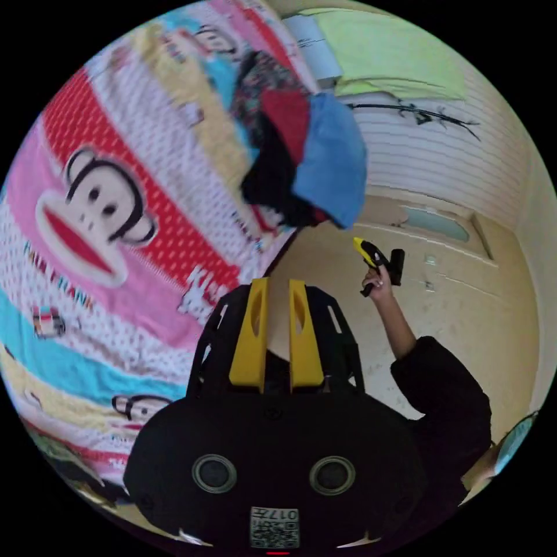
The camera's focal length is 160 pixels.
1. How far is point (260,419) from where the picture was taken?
4.3 centimetres
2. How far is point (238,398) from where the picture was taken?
4.9 centimetres
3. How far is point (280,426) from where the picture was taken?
4.1 centimetres
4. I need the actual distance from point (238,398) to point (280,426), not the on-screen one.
1.8 centimetres
